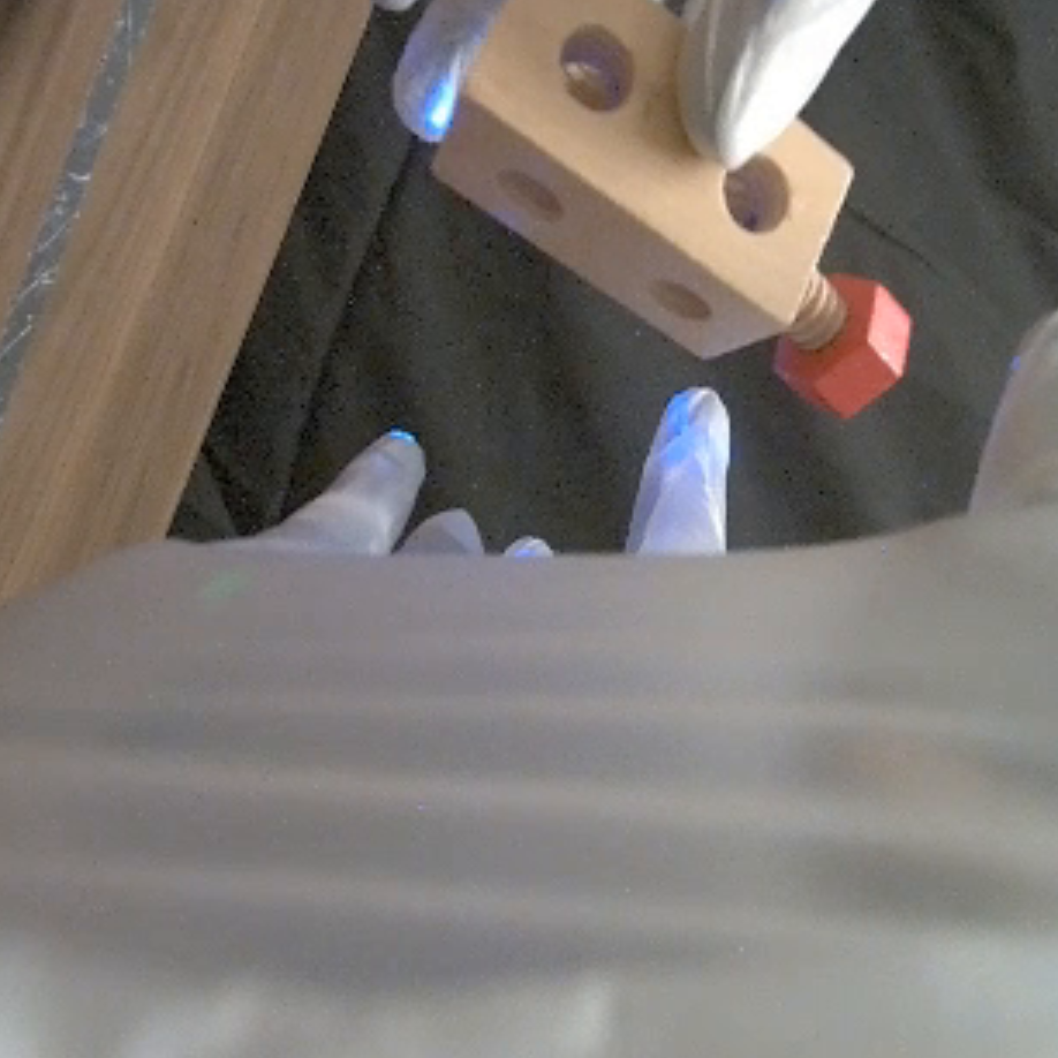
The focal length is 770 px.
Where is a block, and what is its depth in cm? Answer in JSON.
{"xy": [637, 143], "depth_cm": 11.1}
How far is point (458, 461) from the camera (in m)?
0.56
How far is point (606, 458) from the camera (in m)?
0.58
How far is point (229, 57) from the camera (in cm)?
33.7
